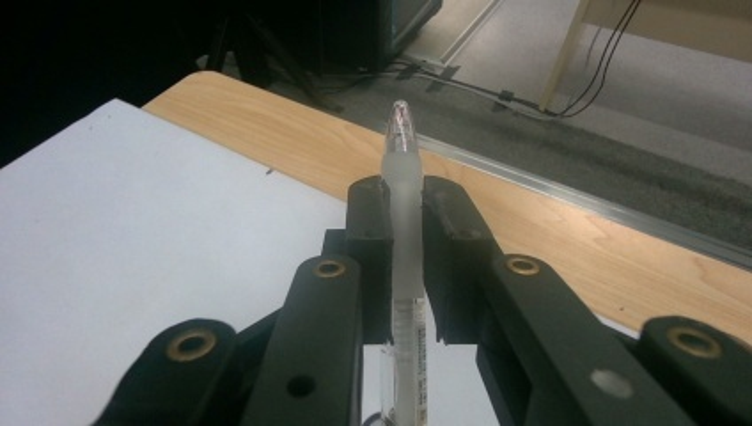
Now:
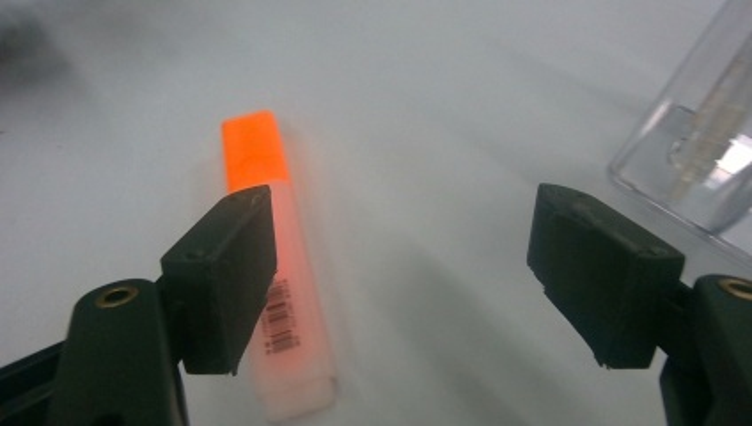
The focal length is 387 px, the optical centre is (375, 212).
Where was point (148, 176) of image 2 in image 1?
out of view
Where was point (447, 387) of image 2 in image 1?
out of view
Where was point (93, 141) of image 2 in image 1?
out of view
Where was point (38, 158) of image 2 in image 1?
out of view
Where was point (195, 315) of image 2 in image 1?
on the gripper
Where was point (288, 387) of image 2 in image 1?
out of view
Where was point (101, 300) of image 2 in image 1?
on the gripper
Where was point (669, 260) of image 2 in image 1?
on the gripper
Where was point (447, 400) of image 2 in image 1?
out of view
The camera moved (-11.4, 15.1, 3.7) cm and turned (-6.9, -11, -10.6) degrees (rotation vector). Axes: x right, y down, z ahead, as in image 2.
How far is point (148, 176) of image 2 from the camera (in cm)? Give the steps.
Match in image 1: out of view, so can't triangulate
Depth ≈ 17.4 cm
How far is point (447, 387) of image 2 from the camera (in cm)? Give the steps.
Match in image 1: out of view, so can't triangulate
Depth ≈ 12.3 cm
